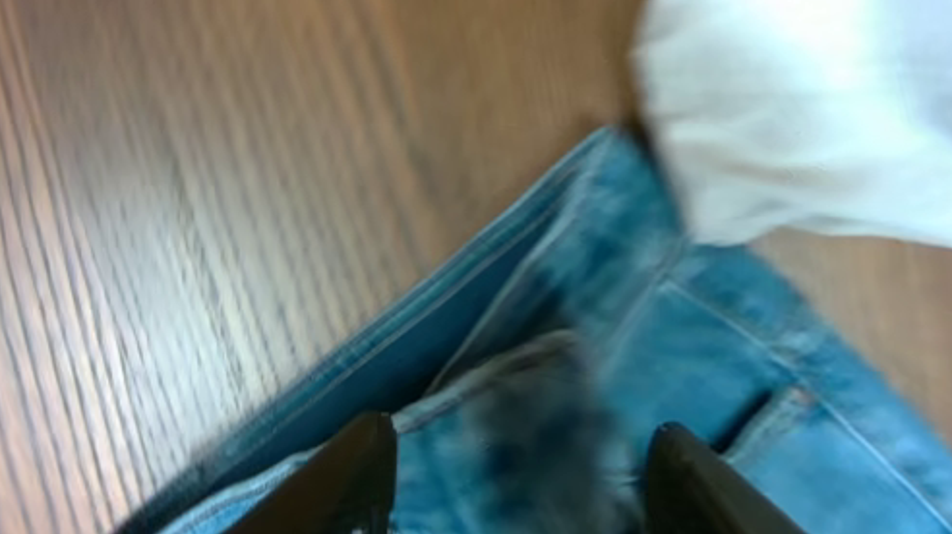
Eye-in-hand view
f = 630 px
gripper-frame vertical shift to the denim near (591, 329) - 6 cm down
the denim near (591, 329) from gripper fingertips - 13 cm
